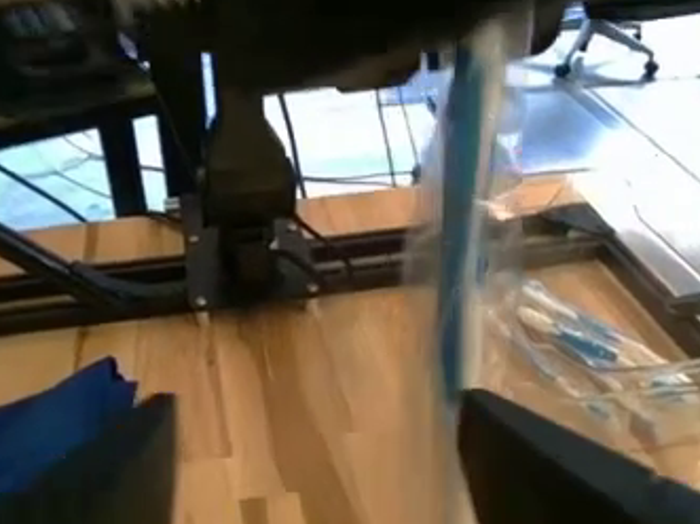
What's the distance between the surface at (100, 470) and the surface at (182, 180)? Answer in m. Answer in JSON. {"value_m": 0.982}
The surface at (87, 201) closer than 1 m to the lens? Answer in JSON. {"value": false}
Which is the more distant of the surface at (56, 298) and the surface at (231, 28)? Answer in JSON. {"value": "surface at (56, 298)"}
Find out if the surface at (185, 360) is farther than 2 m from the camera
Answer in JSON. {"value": false}
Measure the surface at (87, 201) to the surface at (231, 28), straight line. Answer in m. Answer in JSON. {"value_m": 2.378}
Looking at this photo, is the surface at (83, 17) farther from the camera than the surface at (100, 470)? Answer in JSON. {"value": true}
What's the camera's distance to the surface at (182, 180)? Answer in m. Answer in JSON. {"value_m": 1.017}
